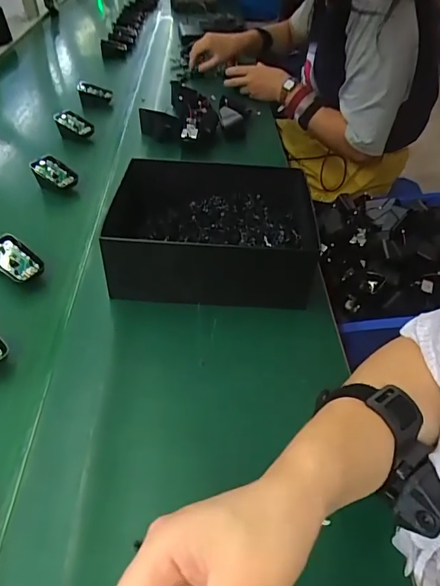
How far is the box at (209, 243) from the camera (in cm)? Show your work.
Edge pixels: (102, 227), (318, 239)
True span ≈ 27.0 cm
Span in the image = √((318 - 102)² + (239 - 227)²) = 216 px
Focal length ≈ 440 px
Depth = focal length · true span / span in the image = 440 · 27.0 / 216 = 55.0 cm
